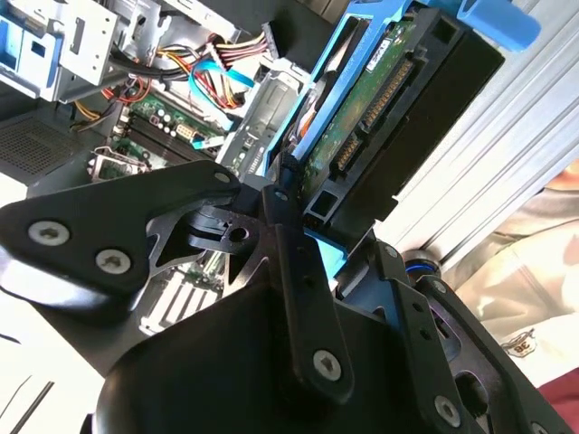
the disk seen at (380, 118) camera distance	4.2 inches.
depth reading for the surface at (161, 178)	3.8 inches.
the surface at (261, 312) range from camera	3.1 inches.
sensor-to-surface at (194, 170) distance	4.2 inches.
viewer distance to the surface at (488, 192)	18.7 inches.
the surface at (346, 410) depth from viewpoint	2.6 inches.
depth reading for the surface at (171, 125)	18.0 inches.
